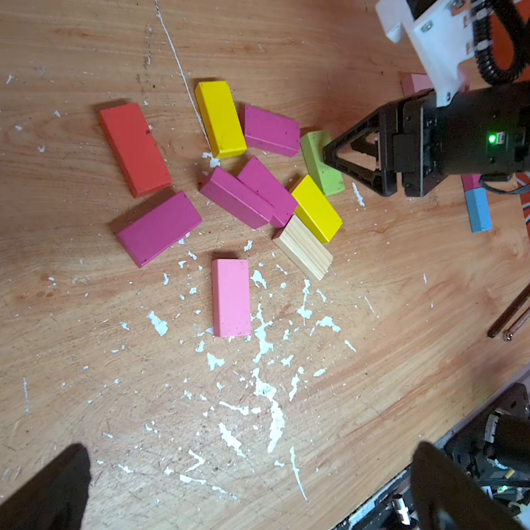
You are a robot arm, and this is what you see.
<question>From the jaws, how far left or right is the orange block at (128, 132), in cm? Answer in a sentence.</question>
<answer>In the left-right direction, the orange block at (128, 132) is displaced from the claw by 8.9 cm to the left.</answer>
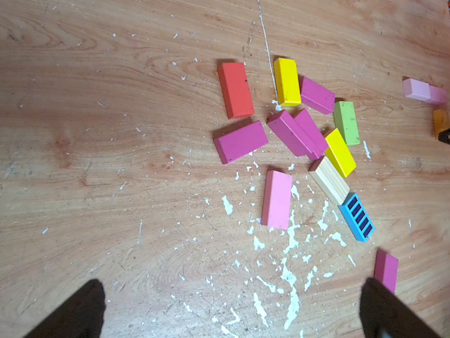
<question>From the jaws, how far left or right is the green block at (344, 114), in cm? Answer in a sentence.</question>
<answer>In the left-right direction, the green block at (344, 114) is displaced from the claw by 16.2 cm to the right.</answer>
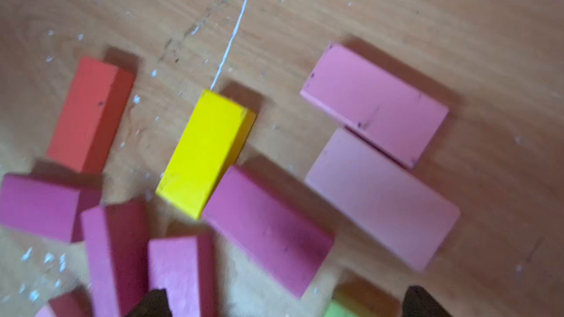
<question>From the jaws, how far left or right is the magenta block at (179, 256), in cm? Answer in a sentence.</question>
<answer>In the left-right direction, the magenta block at (179, 256) is displaced from the claw by 5.5 cm to the left.</answer>
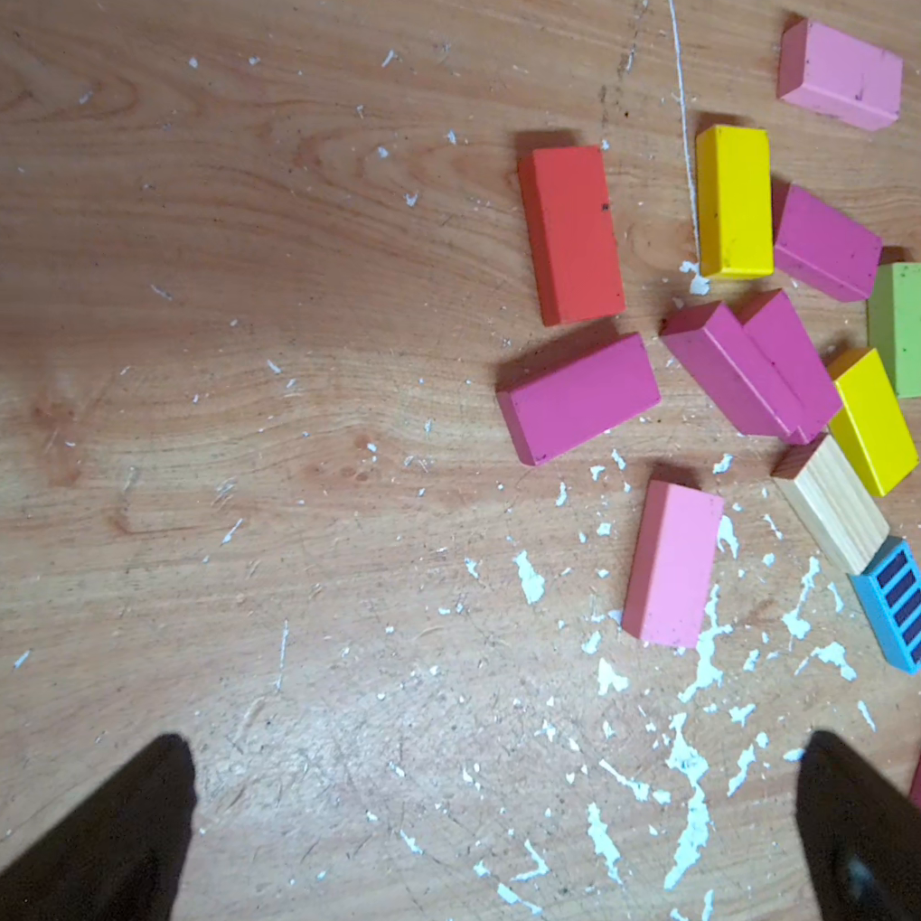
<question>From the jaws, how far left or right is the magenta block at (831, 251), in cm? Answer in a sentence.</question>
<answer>In the left-right direction, the magenta block at (831, 251) is displaced from the claw by 15.1 cm to the right.</answer>
